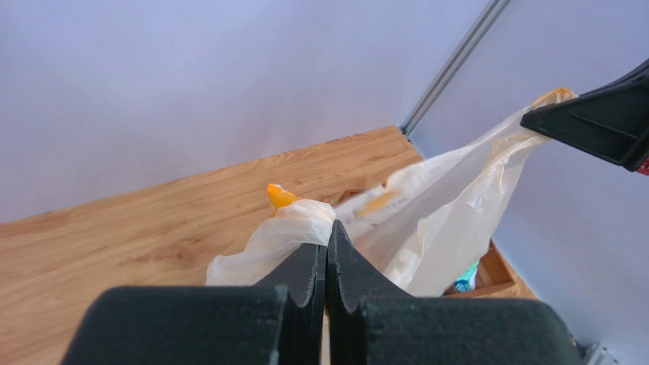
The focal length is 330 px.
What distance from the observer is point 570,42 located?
0.651 meters

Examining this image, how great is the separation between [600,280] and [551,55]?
1.651 ft

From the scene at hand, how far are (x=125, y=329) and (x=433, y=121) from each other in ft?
3.281

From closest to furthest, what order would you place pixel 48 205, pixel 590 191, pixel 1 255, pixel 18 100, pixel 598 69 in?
1. pixel 18 100
2. pixel 1 255
3. pixel 48 205
4. pixel 598 69
5. pixel 590 191

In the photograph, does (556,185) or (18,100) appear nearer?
(18,100)

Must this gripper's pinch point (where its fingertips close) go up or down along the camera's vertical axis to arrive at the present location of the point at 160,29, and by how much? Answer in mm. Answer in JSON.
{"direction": "up", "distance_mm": 209}

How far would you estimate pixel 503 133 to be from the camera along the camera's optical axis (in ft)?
0.968

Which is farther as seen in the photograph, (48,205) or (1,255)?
(48,205)

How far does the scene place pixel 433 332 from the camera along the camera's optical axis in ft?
0.100

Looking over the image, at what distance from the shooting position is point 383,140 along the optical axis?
0.932m

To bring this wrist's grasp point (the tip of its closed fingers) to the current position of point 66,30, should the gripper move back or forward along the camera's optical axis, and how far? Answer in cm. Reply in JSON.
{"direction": "forward", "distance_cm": 19.5}

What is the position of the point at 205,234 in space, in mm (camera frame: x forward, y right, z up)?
(597, -224, -90)

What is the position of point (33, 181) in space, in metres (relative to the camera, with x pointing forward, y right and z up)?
(0.469, -0.426, 0.006)

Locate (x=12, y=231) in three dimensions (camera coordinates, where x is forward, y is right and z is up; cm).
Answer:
(49.5, -48.1, -7.0)

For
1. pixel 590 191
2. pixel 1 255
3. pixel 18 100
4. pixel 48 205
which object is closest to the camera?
pixel 18 100

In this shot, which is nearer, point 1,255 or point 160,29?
point 160,29

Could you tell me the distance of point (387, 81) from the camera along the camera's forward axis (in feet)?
2.552

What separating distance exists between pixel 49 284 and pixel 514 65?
96.7cm

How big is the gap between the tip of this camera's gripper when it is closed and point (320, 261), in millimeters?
54

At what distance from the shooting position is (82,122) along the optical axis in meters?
0.438

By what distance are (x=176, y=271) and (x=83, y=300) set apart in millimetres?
129

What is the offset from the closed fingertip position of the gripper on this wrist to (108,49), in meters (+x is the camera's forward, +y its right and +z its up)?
(0.234, -0.258, 0.179)

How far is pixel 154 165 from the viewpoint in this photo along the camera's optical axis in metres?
0.578

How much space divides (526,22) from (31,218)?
1001mm

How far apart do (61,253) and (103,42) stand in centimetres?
33.4

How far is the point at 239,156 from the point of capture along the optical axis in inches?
27.39

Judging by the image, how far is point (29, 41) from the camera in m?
0.335
